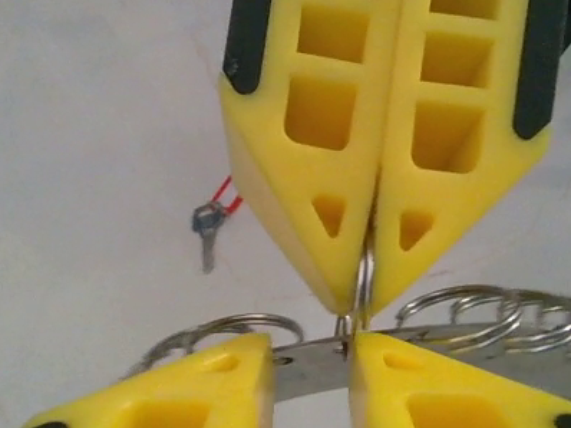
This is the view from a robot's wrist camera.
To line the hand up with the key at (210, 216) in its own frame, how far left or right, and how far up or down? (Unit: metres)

It's 0.068 m to the left and 0.141 m down in the gripper's frame.

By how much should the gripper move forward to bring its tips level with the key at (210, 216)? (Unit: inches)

10.6 in forward.

